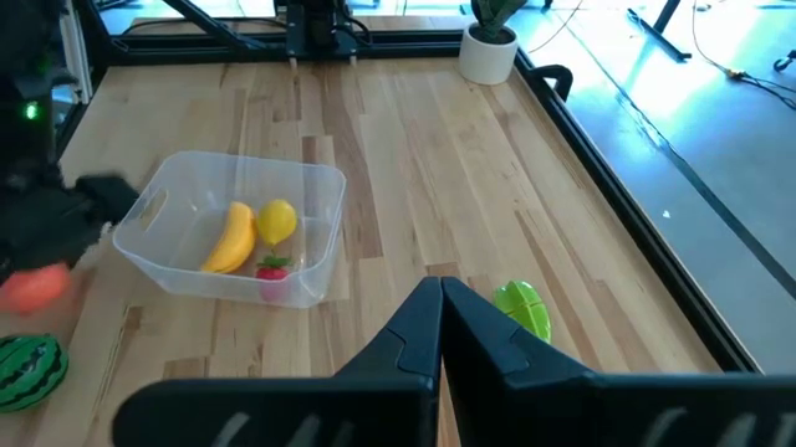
Please report the left/right offset of the banana at [233, 248] from the gripper. Measure in inches. 7.4 inches to the left
how much distance between gripper fingers and the lemon at [277, 212]
Measure in inches. around 14.5 inches
Can you tell me the distance from the gripper's fingers to the strawberry at [269, 289] in inches? around 12.3 inches
How far should the end effector advance along its axis to be level with the banana at [233, 248] in inches? around 11.4 inches
